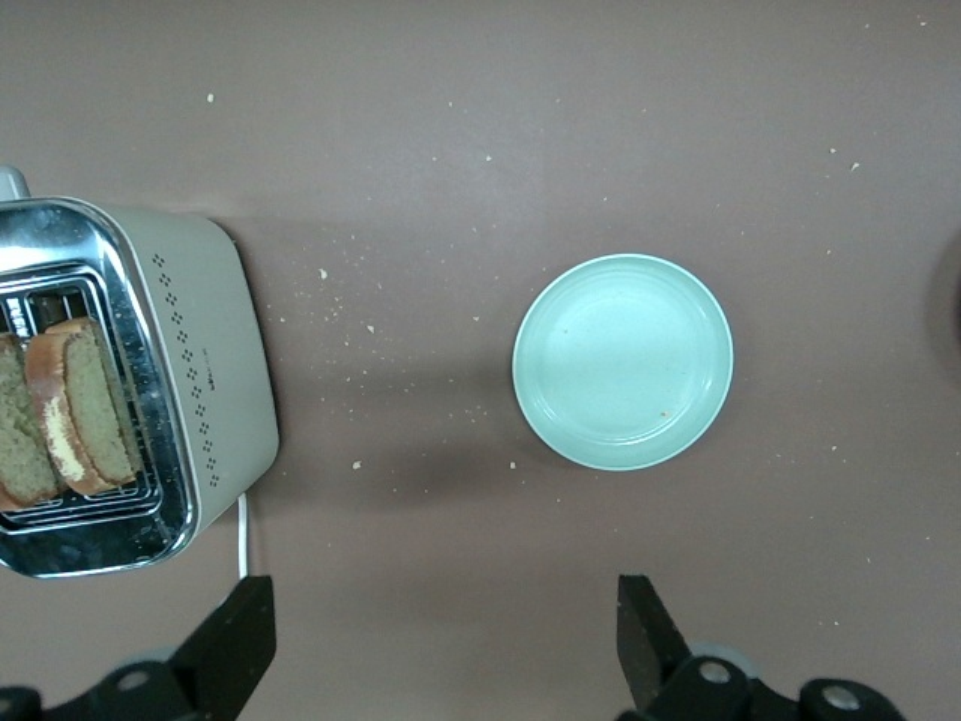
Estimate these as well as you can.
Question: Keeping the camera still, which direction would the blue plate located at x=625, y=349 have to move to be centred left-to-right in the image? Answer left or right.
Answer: Left

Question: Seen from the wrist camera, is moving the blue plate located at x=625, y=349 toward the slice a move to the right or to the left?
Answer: Left

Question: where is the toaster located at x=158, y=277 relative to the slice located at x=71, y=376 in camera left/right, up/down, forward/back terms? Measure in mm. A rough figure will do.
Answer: Right by 18 millimeters, then up by 65 millimeters, then forward by 56 millimeters

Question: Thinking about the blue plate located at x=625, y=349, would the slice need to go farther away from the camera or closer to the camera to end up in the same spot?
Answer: Farther

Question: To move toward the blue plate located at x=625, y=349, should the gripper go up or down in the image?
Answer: Up

